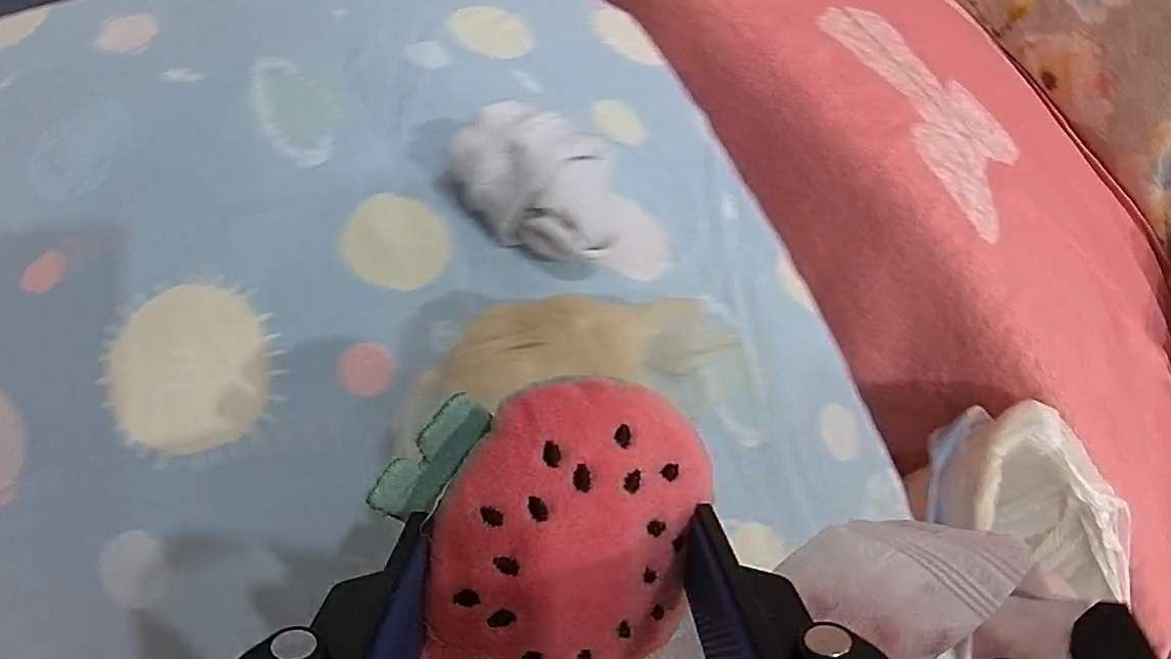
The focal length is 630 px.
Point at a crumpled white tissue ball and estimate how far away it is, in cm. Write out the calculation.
Location: (546, 192)
Edge pixels: (450, 152), (614, 208)
Size in pixels = sqrt((614 - 450)^2 + (208 - 152)^2) = 173 px
True size ≈ 6.9 cm
Depth = focal length * true size / size in pixels = 630 * 6.9 / 173 = 25.1 cm
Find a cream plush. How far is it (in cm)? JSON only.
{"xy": [587, 335], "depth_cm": 19.1}
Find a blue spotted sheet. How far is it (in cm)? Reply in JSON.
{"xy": [46, 412], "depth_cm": 15.8}
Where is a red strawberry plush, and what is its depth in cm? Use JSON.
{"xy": [567, 555], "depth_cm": 10.4}
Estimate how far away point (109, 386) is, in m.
0.171
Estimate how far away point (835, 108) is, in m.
0.367
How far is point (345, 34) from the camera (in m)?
0.276
